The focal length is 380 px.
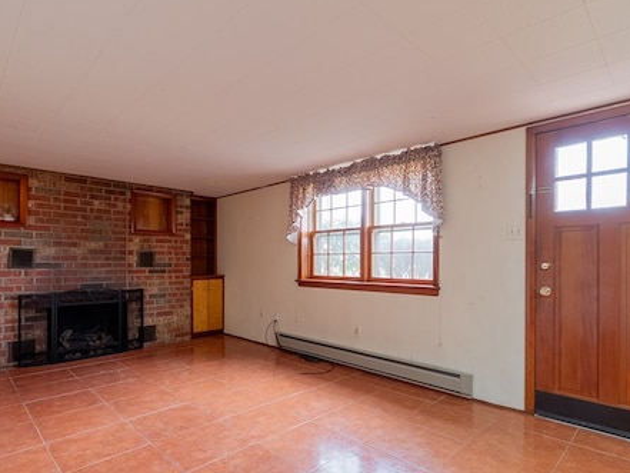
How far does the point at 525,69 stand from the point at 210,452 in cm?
302

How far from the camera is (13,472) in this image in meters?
2.10

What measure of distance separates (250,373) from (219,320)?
2465mm

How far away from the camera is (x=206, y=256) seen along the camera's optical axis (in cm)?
677

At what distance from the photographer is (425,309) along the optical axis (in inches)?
145

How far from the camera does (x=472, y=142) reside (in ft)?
11.3

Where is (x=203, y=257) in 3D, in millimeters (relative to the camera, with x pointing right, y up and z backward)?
(-1987, -408, -6762)

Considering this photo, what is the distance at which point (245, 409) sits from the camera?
306cm

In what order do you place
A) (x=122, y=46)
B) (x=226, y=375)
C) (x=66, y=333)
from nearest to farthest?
(x=122, y=46) → (x=226, y=375) → (x=66, y=333)

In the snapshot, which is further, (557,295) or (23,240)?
(23,240)

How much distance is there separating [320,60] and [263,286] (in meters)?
3.94

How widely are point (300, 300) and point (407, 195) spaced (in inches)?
83.2

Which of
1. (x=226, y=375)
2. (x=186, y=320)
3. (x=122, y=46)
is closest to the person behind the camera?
(x=122, y=46)

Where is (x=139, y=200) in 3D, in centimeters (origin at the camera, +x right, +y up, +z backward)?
(-254, 49, -556)

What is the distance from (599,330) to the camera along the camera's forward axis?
2.71 m

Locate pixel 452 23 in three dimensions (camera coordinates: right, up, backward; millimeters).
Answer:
(642, 987, -1851)

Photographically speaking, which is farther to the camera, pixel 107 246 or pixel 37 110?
pixel 107 246

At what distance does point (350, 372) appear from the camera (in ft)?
13.6

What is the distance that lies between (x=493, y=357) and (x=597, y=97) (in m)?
2.09

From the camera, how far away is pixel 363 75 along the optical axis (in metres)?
2.35

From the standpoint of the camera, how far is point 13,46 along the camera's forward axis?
81.2 inches

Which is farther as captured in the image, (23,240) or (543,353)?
(23,240)

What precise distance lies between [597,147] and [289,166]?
2936mm
